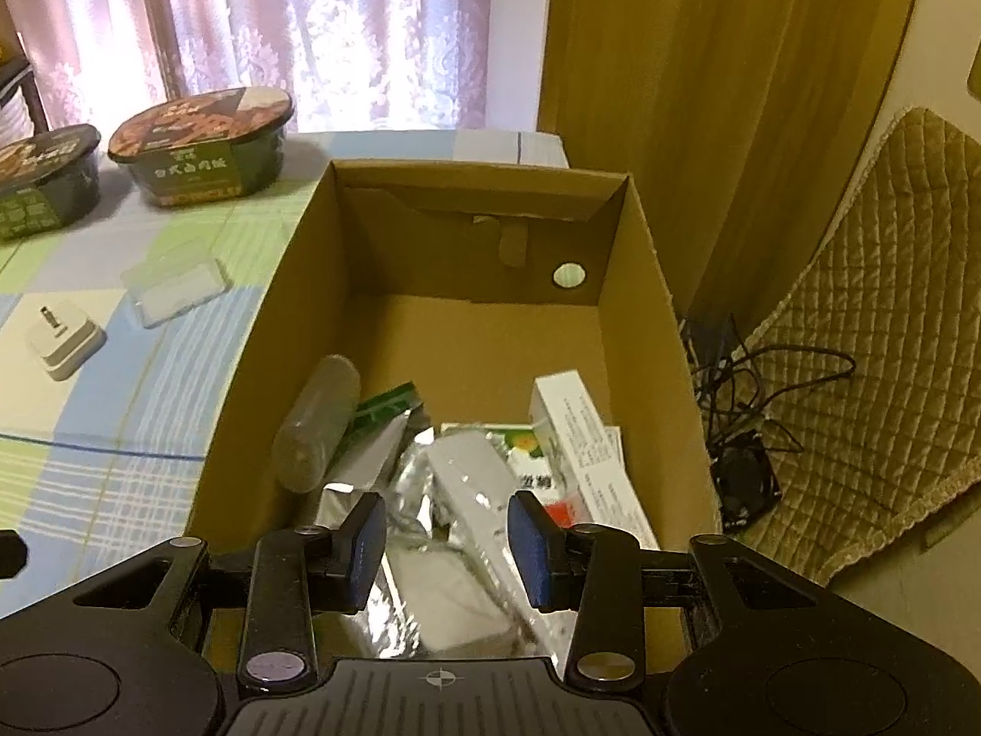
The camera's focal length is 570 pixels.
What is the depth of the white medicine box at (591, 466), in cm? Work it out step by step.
Physical span ≈ 3.3 cm
Edges: (564, 481), (619, 452)
Apparent span = sqrt((619 - 564)^2 + (481 - 452)^2) = 62 px
Distance from the camera = focal length * physical span / apparent span = 570 * 3.3 / 62 = 30.3 cm
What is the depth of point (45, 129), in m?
1.332
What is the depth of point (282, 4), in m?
1.216
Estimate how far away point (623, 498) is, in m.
0.271
